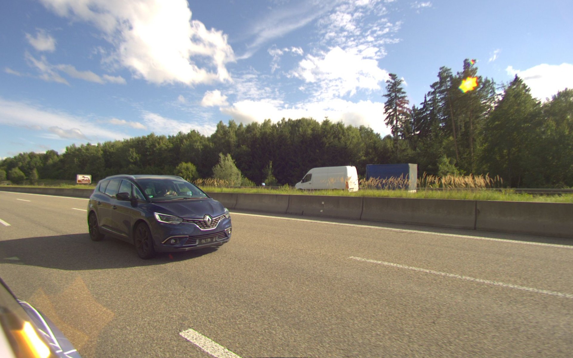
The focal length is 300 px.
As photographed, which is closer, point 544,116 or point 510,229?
point 510,229

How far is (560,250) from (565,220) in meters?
1.95

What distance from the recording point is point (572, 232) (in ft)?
23.3

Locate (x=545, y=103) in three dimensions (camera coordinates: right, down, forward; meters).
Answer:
(42.28, -11.59, 47.78)

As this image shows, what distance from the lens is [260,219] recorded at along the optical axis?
11.4 metres

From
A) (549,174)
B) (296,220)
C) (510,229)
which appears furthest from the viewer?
(549,174)

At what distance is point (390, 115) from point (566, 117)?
2738 cm

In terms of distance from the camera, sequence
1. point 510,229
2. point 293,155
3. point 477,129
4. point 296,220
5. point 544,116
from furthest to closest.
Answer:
point 293,155 → point 477,129 → point 544,116 → point 296,220 → point 510,229

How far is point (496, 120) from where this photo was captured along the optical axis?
4929cm

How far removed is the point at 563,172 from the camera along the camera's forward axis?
41282 millimetres

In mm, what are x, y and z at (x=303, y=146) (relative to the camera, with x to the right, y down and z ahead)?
(5042, -7162, 68875)

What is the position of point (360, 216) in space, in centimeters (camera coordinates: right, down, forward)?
(281, 132, 1062)

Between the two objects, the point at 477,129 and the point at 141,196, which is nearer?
the point at 141,196

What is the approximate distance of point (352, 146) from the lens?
68516 millimetres

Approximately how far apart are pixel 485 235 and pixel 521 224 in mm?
1117

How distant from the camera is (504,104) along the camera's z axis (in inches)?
1912

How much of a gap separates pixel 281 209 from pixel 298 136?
5877cm

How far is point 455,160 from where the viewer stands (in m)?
56.8

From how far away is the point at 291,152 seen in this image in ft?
243

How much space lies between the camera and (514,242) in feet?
22.3

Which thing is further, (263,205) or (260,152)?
(260,152)

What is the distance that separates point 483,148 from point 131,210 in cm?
5980

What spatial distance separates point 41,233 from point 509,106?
58.6 metres
